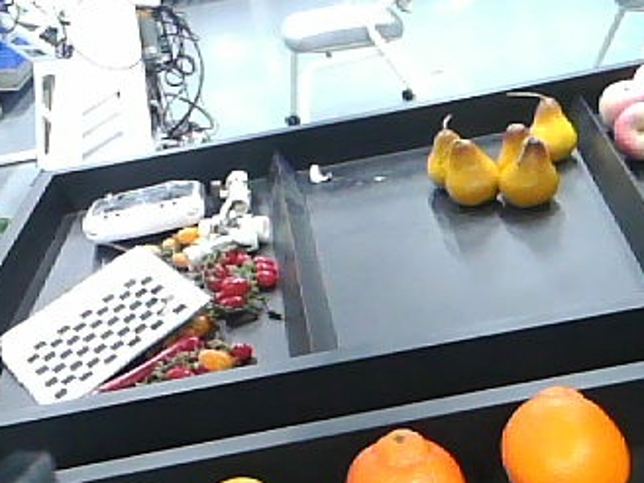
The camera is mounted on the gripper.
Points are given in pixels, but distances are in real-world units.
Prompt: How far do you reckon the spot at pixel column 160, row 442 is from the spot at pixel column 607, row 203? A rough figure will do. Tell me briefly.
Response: My estimate is 0.6 m.

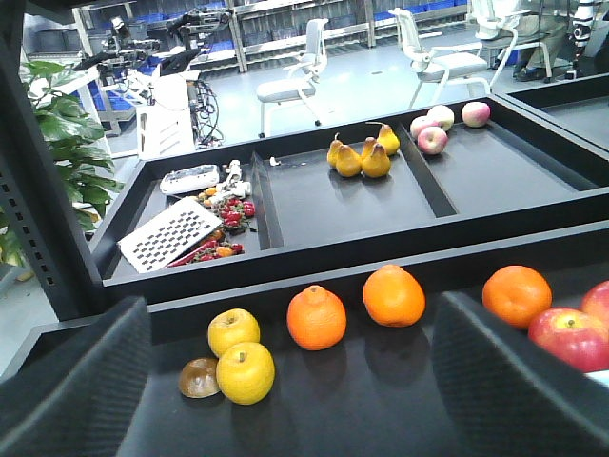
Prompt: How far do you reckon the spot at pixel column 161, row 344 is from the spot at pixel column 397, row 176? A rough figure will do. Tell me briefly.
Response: My estimate is 0.7 m.

